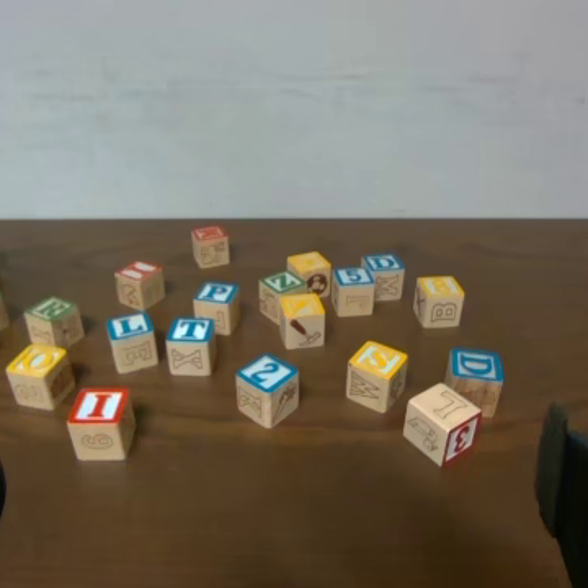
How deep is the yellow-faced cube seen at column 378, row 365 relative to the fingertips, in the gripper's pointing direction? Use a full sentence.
The approach depth from the fingertips to the yellow-faced cube seen at column 378, row 365 is about 221 mm.
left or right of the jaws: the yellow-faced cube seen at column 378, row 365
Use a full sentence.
In this image, the yellow-faced cube seen at column 378, row 365 sits on the gripper's right.
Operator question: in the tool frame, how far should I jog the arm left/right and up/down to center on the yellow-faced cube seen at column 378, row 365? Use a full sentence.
In the gripper's own frame, pointing the fingers straight at the yellow-faced cube seen at column 378, row 365 calls for a shift of 71 mm right and 115 mm down.
